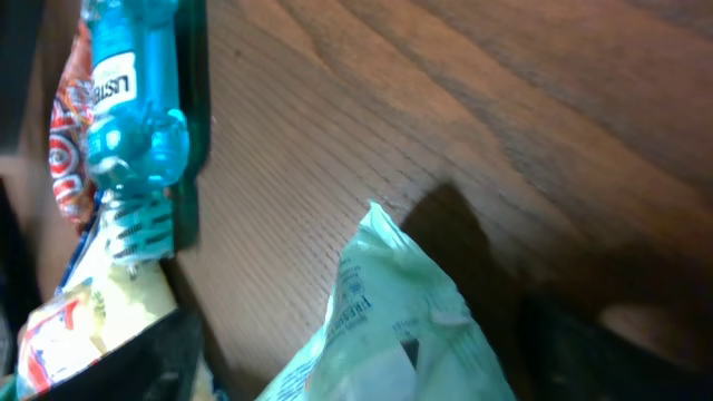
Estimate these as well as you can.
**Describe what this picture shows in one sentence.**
A close-up view of a wooden surface with a pale green packet at the bottom, and a blue bottle and some colourful wrappers along the left side, with blurry dark gripper fingers at the lower edges.

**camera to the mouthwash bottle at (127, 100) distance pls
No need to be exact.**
177 millimeters

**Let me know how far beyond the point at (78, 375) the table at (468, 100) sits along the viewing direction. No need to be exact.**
44 millimeters

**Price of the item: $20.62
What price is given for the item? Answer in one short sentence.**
The price given is $20.62.

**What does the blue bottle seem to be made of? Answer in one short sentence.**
It seems to be made of clear plastic.

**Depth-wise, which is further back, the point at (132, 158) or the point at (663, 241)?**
the point at (132, 158)

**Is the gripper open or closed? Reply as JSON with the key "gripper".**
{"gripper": "open"}

